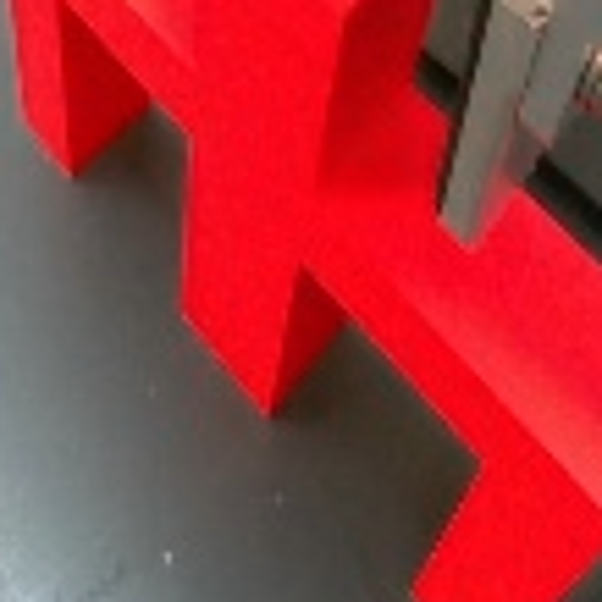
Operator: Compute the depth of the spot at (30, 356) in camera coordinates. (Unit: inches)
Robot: 8 in
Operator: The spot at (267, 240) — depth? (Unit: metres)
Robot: 0.17 m
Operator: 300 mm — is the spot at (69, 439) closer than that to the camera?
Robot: Yes
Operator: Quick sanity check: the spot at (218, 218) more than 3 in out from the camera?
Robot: Yes
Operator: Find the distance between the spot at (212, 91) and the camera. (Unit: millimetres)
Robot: 157 mm
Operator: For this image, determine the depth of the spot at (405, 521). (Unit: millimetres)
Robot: 204 mm
